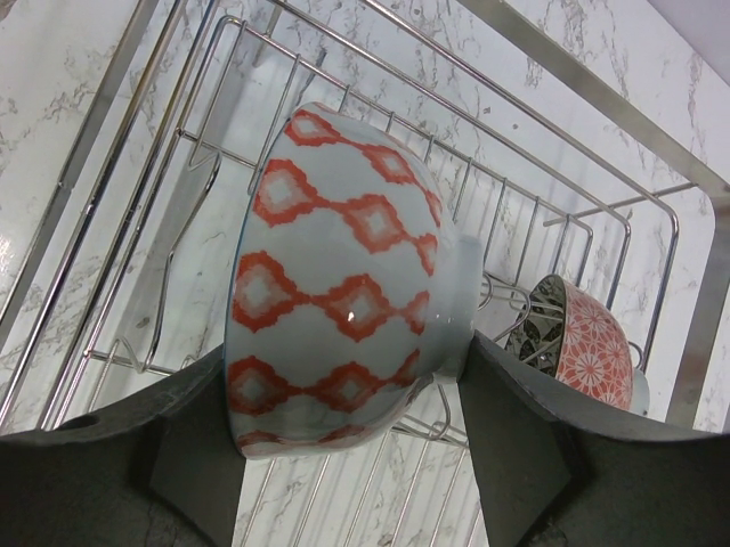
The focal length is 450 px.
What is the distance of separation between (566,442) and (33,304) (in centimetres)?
23.3

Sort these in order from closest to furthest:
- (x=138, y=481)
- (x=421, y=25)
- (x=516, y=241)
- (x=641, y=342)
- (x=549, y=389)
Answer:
(x=138, y=481) → (x=549, y=389) → (x=421, y=25) → (x=516, y=241) → (x=641, y=342)

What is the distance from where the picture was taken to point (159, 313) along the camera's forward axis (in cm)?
23.0

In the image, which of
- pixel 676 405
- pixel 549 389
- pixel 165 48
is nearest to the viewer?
pixel 549 389

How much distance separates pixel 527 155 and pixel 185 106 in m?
0.198

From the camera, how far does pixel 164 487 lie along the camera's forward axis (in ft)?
0.247

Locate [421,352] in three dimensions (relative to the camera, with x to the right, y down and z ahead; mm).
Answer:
(15, 20, 112)

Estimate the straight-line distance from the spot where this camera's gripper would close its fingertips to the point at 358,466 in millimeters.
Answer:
167

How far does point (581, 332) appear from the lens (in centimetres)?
19.5

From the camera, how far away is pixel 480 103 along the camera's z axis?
0.310 metres

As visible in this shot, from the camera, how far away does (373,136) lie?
4.61 inches

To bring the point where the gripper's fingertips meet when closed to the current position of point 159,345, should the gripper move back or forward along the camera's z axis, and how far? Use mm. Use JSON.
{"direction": "forward", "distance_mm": 82}

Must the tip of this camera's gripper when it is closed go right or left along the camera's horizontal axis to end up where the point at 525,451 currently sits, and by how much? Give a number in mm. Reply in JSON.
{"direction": "right", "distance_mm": 33}

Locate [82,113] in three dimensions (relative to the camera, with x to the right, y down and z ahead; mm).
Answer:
(-135, -78, 213)

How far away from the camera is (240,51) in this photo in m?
0.242

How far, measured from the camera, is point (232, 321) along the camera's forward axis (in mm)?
96

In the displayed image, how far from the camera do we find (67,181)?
0.211 metres

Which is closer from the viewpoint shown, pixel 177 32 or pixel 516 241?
pixel 177 32

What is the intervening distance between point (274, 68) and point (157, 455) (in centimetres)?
23.0

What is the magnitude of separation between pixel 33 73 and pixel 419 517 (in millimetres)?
336

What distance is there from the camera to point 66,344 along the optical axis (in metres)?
0.214

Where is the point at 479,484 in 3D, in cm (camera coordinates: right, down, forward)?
(3.1, 5.6, 11.8)

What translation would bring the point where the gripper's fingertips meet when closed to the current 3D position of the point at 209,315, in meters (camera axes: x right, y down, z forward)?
(-0.081, 0.001, 0.092)

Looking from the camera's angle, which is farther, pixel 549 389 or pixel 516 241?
pixel 516 241

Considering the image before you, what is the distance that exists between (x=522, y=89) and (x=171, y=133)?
0.805ft

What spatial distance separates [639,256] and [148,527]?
0.424m

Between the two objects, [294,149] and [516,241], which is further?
[516,241]
